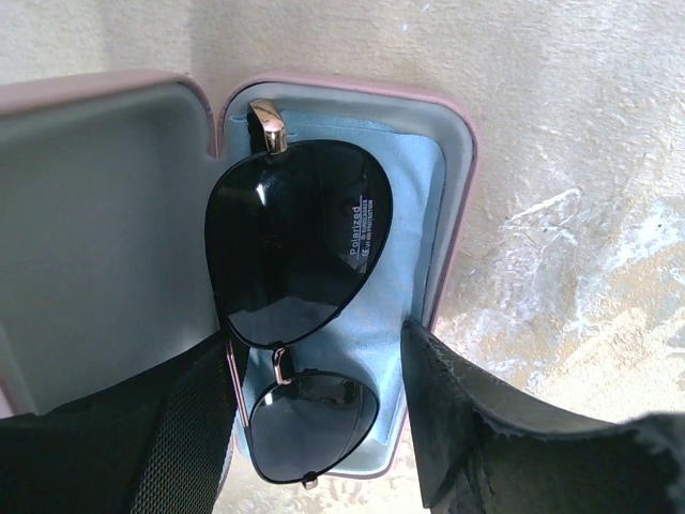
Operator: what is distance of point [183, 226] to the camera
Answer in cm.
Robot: 12.0cm.
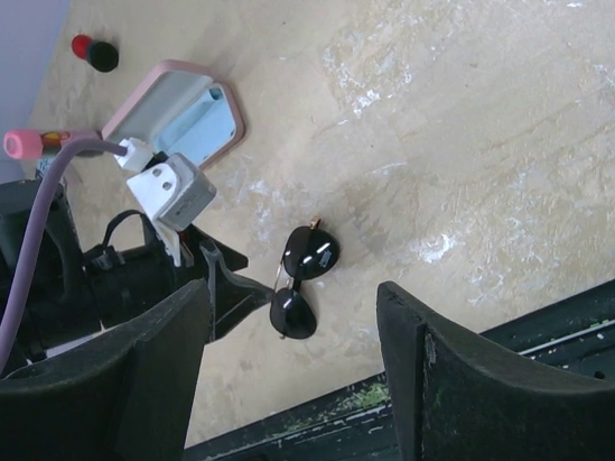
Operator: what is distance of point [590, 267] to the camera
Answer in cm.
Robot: 31.3cm.
